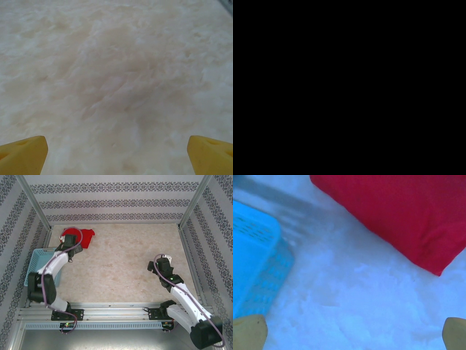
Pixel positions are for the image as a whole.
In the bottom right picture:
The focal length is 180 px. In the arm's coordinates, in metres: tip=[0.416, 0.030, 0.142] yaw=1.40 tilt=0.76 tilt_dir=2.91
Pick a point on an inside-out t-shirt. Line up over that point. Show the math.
Inside-out t-shirt: pixel (401, 205)
Spot straight below the gripper: (348, 320)
Offset right in the image: about 0.063 m
Offset up in the image: about 0.139 m
Image right, in the arm's axes = (cos(yaw), sin(yaw)) = (cos(1.40), sin(1.40)) = (0.170, 0.985)
Image up, in the arm's axes = (-sin(yaw), cos(yaw)) = (-0.985, 0.170)
Move = offset right * image right + offset up * image up = 0.063 * (0.170, 0.985) + 0.139 * (-0.985, 0.170) = (-0.126, 0.086) m
New position = tip + move = (0.416, 0.030) + (-0.126, 0.086) = (0.290, 0.116) m
Length of the move = sqrt((-0.126)^2 + 0.086^2) = 0.153 m
Already lined up (within 0.02 m)? 0.153 >= 0.02, so no
